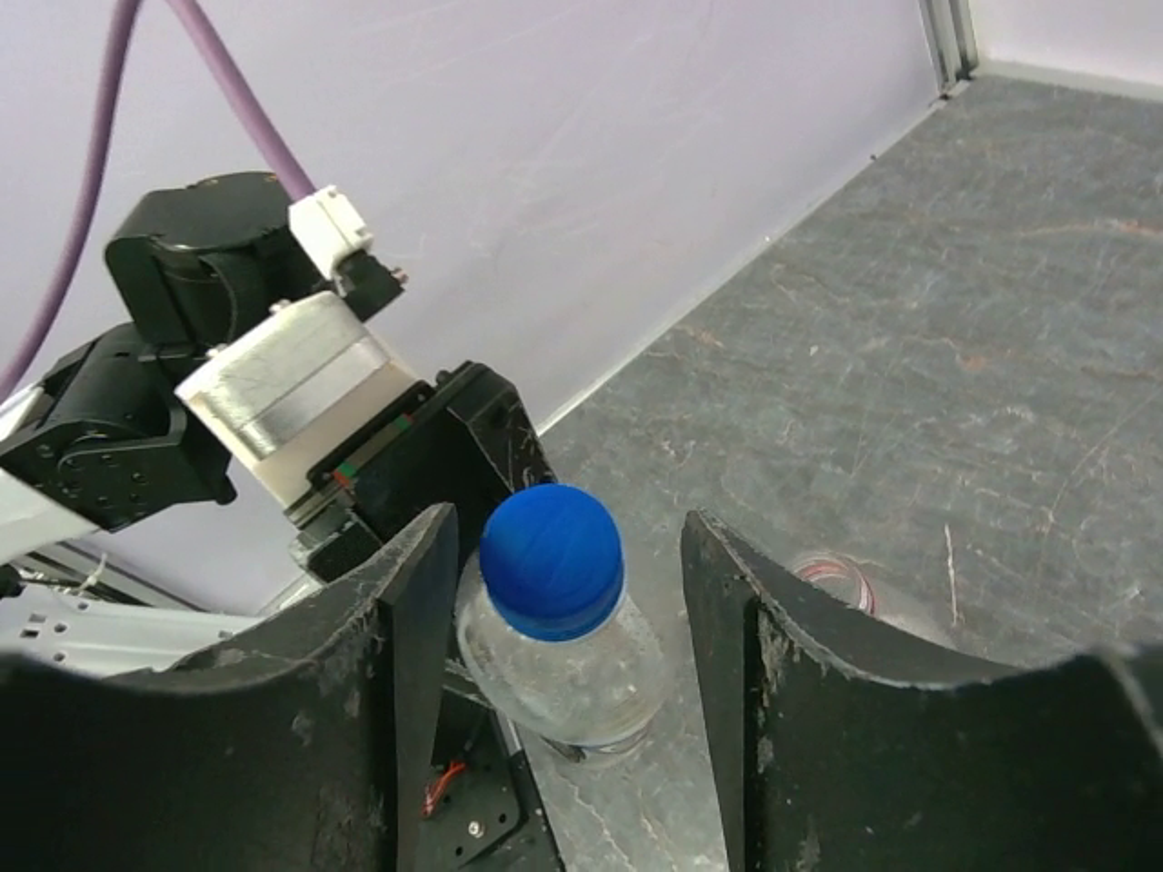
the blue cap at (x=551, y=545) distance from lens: 14.8 cm
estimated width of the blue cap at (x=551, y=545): 2.9 cm
